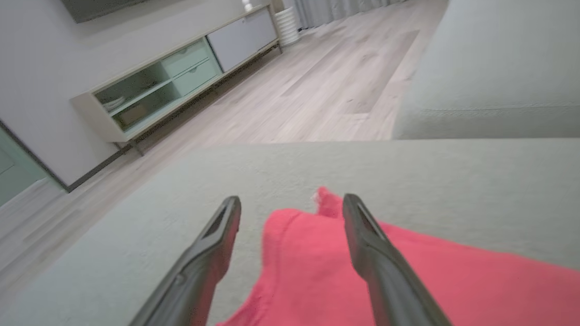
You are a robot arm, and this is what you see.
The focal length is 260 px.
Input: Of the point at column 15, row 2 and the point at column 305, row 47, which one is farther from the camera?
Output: The point at column 305, row 47.
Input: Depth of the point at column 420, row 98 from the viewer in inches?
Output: 17.7 inches.
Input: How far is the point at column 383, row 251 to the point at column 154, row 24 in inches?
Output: 103.1 inches.
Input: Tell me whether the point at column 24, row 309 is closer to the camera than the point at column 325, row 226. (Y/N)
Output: N.
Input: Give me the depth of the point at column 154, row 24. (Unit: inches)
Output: 83.9 inches.
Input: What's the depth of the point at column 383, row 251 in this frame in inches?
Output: 2.9 inches.
